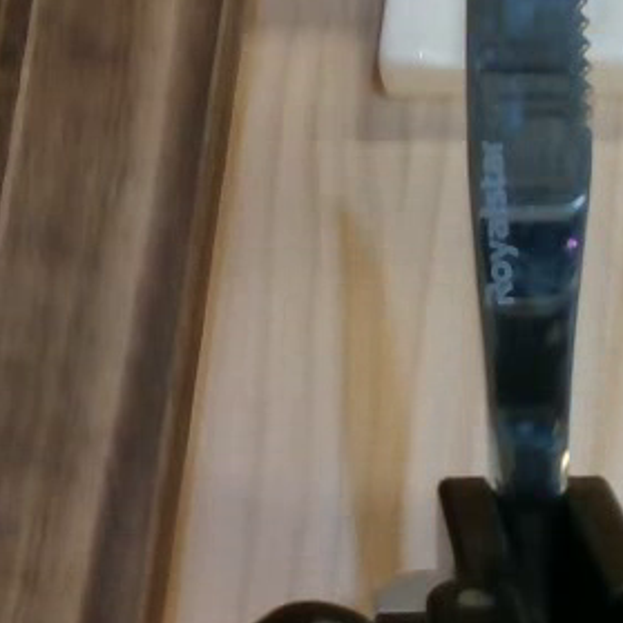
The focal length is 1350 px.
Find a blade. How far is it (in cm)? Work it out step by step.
Pixel: (530, 135)
Edges: (469, 141), (587, 136)
Span in the image = √((587 − 469)² + (141 − 136)²) = 118 px
Actual span ≈ 1.3 cm
Distance from the camera = focal length × actual span ÷ span in the image = 1350 × 1.3 ÷ 118 = 14.9 cm
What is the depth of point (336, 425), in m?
0.40
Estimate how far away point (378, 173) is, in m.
0.42
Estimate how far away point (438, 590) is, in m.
0.14
